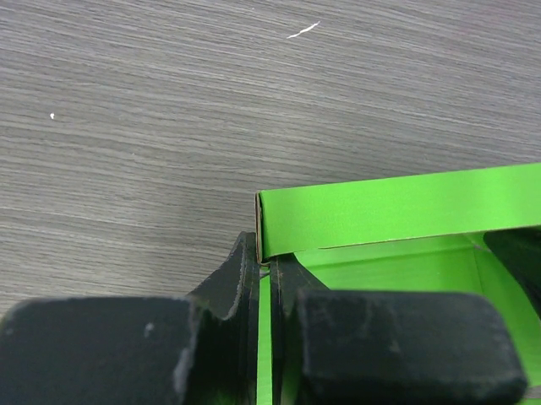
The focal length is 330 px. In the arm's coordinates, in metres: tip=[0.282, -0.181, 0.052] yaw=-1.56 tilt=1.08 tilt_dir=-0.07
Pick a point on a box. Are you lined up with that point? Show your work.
Box: pixel (399, 234)
Spot straight below the gripper: (263, 244)
Offset right in the image ≈ 0.038 m
Offset up in the image ≈ 0.001 m
Image right, in the arm's axes = (cos(yaw), sin(yaw)) = (cos(-1.56), sin(-1.56)) = (0.011, -1.000)
Image up, in the arm's axes = (-sin(yaw), cos(yaw)) = (1.000, 0.011)
Move = offset right · image right + offset up · image up = 0.038 · (0.011, -1.000) + 0.001 · (1.000, 0.011) = (0.001, -0.038) m
Target = tip + move = (0.282, -0.181) + (0.001, -0.038) = (0.283, -0.219) m
Distance to move = √(0.001² + (-0.038)²) = 0.038 m
Lined up (within 0.02 m)? 0.038 ≥ 0.02, so no
